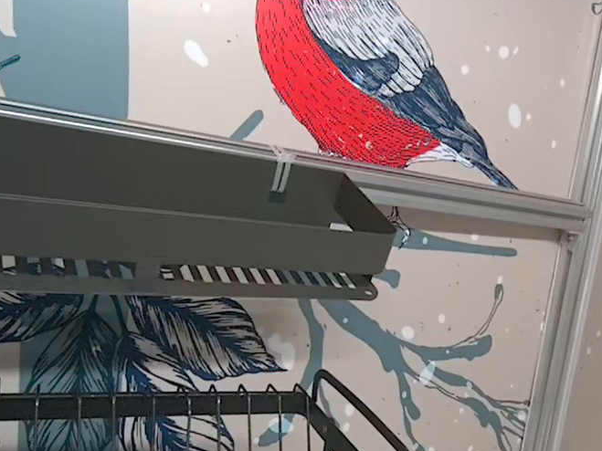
The surface at (x=18, y=56) has a depth from the camera of 0.545 m.
Of the surface at (x=138, y=287) and the surface at (x=105, y=429), the one farther from the camera is the surface at (x=105, y=429).
The distance from the camera to the surface at (x=594, y=49) comes out to 0.795 m.
